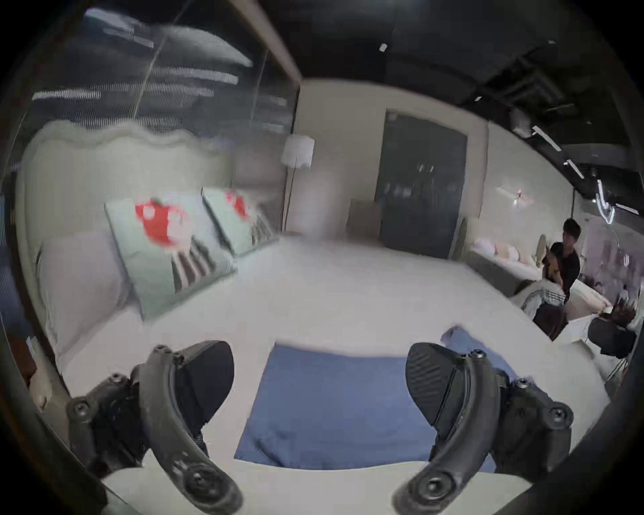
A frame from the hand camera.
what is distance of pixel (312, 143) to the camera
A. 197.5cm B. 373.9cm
A

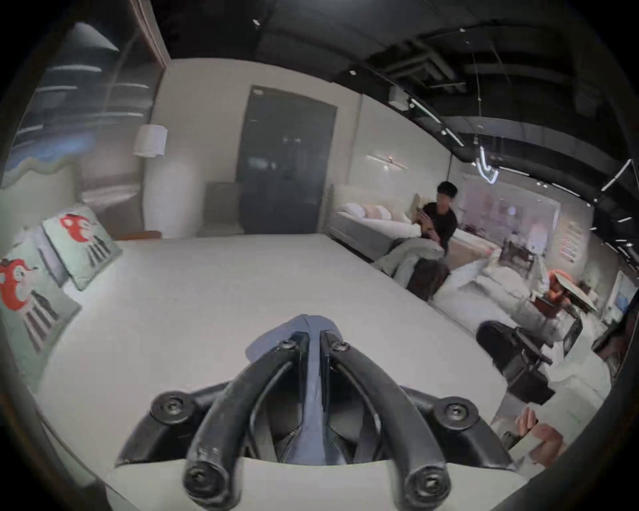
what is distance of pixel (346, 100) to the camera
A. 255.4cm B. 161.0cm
A

